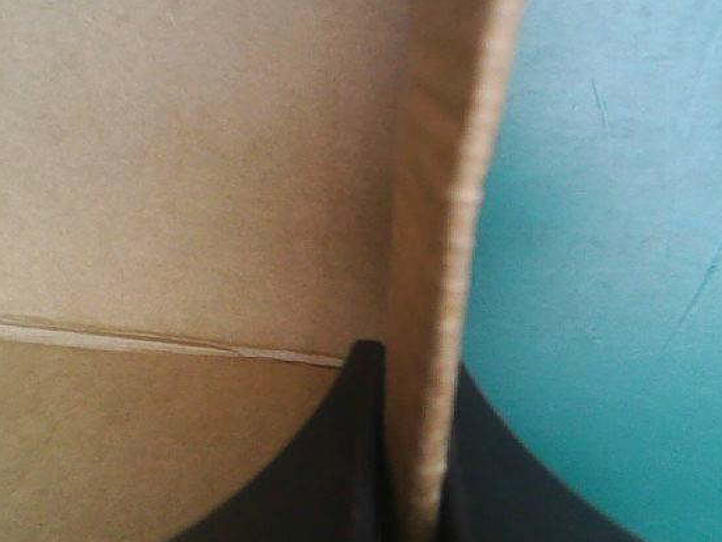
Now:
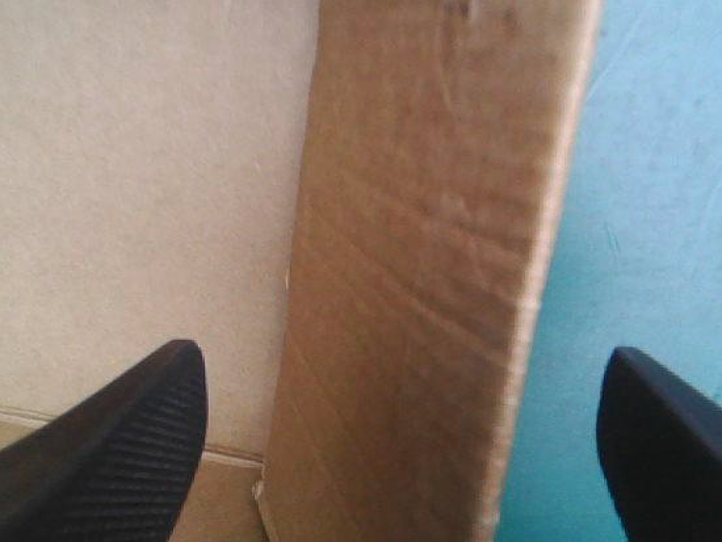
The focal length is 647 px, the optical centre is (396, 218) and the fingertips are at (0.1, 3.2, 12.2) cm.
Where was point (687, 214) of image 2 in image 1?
[683, 66]
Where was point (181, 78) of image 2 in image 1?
out of view
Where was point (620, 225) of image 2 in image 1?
[608, 80]
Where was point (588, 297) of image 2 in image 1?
[573, 164]
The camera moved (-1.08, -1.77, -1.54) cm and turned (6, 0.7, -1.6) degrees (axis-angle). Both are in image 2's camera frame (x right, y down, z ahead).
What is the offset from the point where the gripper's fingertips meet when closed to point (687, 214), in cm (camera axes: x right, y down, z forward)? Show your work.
Match in image 1: (683, 66)
Lens distortion: small
With the camera's turn undone = (683, 66) rotated by (-6, -0.7, 1.6) degrees = (672, 144)
Parallax in y = 144 - 214 = -70 px
Pixels from centre = 144 - 218 = -74 px
Depth = (focal length * move down - pixels from centre * move ahead) / parallax = (647 * (-1.77) - (-74) * (-1.54)) / (-70) = (-1145.19 - 113.96) / (-70) = -1259.15 / (-70) = 18.0 cm
Right of the camera = (x - centre x) * depth / focal length = (687 - 396) * 18.0 / 647 = 8.1 cm
Down from the camera = (y - centre y) * depth / focal length = (214 - 218) * 18.0 / 647 = -0.1 cm
Offset = (right, down, depth) - fingertips = (8.1, -0.1, 18.0) - (0.1, 3.2, 12.2) = (8.0, -3.3, 5.8) cm
Between the fingers? no
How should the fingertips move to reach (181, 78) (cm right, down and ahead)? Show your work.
Match in image 1: out of view, so can't triangulate
Estimated depth ≈ 18.7 cm
Right of the camera = (x - centre x) * depth / focal length = (181 - 396) * 18.7 / 647 = -6.2 cm
Down from the camera = (y - centre y) * depth / focal length = (78 - 218) * 18.7 / 647 = -4.0 cm
Offset = (right, down, depth) - fingertips = (-6.2, -4.0, 18.7) - (0.1, 3.2, 12.2) = (-6.3, -7.2, 6.5) cm
Between the fingers? no
